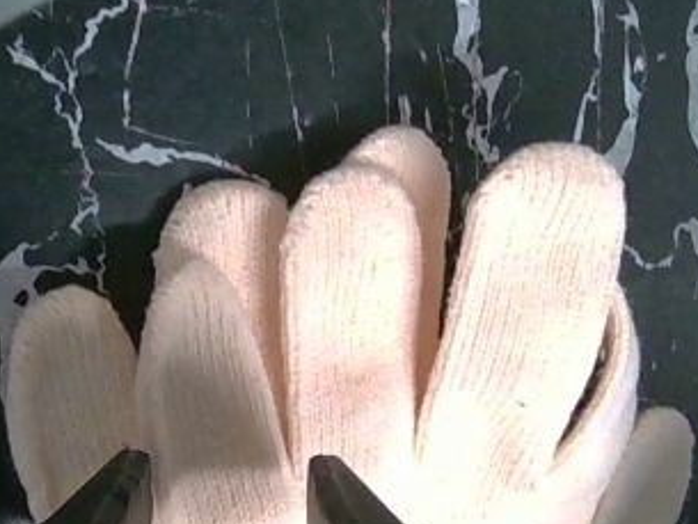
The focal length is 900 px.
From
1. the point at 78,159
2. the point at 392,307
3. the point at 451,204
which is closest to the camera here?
the point at 78,159

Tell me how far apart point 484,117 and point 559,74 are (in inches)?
0.86

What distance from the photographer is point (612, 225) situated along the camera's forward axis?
0.540ft

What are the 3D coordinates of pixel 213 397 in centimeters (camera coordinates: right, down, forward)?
(-2.2, 2.2, 14.7)

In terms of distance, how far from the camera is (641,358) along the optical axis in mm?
233

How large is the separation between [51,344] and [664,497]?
168 millimetres

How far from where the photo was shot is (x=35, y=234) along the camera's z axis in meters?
0.141

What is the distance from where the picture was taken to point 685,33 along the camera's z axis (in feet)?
0.729

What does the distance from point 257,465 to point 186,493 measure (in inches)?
0.52

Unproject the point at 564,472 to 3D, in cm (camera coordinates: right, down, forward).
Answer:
(4.2, 4.2, 18.0)

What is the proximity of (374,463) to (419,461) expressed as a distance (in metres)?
0.010

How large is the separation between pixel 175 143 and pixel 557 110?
3.51 inches

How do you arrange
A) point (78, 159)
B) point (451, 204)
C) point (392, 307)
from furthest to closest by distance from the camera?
point (451, 204) → point (392, 307) → point (78, 159)

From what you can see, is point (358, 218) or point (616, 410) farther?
point (616, 410)

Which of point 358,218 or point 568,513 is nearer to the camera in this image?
point 358,218

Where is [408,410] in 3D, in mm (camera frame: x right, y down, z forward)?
(11, 28, 169)

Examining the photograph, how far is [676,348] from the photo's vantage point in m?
0.240

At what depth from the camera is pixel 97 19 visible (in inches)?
5.61

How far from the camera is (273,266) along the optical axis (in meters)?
0.158

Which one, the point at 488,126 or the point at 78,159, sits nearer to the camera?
the point at 78,159

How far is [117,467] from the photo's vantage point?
12.8 centimetres

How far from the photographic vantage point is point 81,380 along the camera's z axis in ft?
0.461

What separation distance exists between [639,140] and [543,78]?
3.4cm
